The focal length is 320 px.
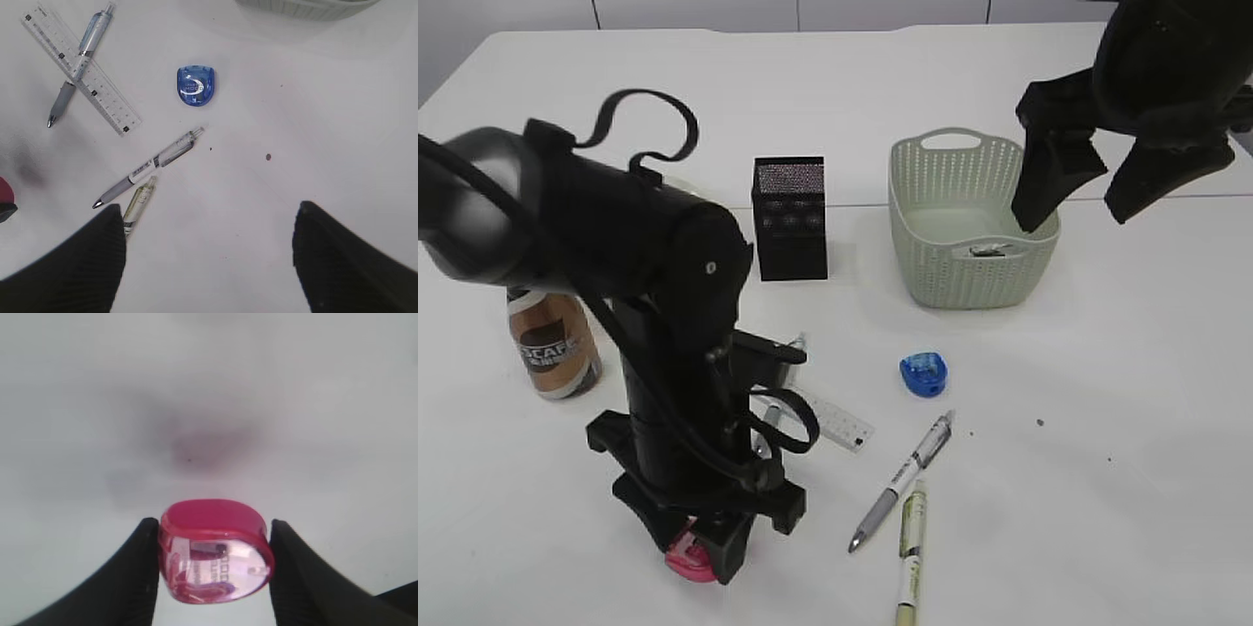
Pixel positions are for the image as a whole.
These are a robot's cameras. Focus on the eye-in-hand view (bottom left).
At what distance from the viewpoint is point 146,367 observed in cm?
10.9

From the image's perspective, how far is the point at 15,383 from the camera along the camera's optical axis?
10.9cm

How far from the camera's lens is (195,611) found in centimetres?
18.6

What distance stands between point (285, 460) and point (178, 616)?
4.57 inches

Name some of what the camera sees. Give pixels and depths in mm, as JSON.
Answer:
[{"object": "pink pencil sharpener", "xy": [215, 551], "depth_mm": 98}]

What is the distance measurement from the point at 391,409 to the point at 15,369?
0.135 m

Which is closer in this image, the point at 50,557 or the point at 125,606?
the point at 125,606

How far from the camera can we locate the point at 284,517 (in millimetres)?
151

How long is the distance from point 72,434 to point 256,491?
0.257 ft

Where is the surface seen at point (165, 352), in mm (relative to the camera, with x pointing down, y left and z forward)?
(-35, 14, 107)

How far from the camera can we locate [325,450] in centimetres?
13.2

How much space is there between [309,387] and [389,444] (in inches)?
1.75

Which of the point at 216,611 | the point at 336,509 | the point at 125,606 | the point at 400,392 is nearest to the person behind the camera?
the point at 125,606

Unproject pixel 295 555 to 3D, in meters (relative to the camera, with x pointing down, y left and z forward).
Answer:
(0.027, -0.024, 0.091)

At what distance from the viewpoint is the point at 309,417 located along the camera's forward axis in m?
0.124

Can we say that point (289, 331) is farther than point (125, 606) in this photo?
Yes

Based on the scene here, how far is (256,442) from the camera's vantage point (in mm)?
128

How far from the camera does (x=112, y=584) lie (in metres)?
0.077
